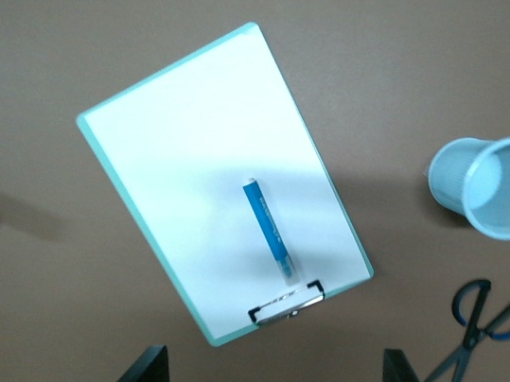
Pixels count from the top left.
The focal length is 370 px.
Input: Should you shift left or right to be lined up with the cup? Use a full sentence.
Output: Relative to the gripper, the cup is on the right.
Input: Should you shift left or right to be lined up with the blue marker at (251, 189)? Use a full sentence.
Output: Relative to the gripper, the blue marker is on the left.
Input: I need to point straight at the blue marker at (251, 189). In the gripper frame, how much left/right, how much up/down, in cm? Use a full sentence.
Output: Move the gripper 4.3 centimetres to the left and 7.0 centimetres up.
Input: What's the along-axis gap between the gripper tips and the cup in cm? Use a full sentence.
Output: The forward distance from the fingertips along the approach axis to the cup is 23.2 centimetres.
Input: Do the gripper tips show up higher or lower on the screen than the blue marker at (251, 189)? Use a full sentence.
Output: In the picture, the gripper tips appear lower than the blue marker at (251, 189).
